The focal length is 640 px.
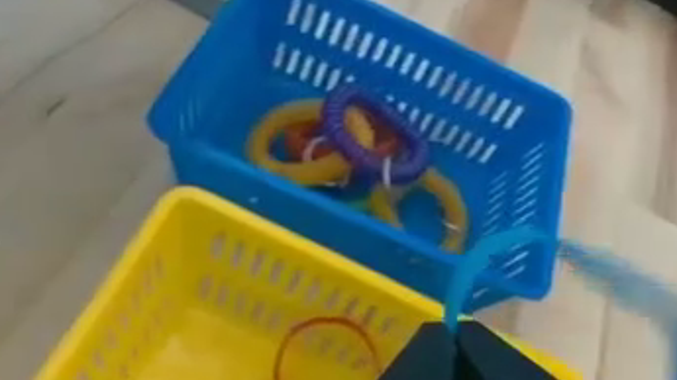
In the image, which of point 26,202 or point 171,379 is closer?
point 171,379

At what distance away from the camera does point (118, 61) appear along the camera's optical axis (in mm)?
303

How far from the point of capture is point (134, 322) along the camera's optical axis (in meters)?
0.199

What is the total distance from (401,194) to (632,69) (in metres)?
0.237

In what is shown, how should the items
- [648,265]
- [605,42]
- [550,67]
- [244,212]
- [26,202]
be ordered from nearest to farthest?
[244,212], [26,202], [648,265], [550,67], [605,42]

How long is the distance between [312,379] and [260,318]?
30 mm

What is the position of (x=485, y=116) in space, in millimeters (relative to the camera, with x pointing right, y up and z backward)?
(71, 35, -303)

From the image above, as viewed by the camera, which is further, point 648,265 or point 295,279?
point 648,265

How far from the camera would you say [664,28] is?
469mm

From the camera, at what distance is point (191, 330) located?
23.5 centimetres

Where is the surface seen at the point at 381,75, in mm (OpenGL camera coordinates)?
(21, 54, -303)

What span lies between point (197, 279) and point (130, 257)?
46 mm

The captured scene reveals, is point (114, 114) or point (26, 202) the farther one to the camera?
point (114, 114)

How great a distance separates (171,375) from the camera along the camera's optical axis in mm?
224

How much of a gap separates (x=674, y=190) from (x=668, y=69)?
0.118 m

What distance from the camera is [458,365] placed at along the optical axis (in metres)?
0.086

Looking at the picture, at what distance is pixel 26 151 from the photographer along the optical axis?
26.4 centimetres

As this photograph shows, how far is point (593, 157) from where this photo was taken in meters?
0.361

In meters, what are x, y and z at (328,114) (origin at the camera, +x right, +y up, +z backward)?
(-0.003, 0.030, -0.264)

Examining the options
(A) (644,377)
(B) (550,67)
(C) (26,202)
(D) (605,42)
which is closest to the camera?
(C) (26,202)

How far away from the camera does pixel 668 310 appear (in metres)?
0.311

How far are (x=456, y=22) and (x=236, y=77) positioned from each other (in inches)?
6.75

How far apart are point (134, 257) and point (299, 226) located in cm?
6.1
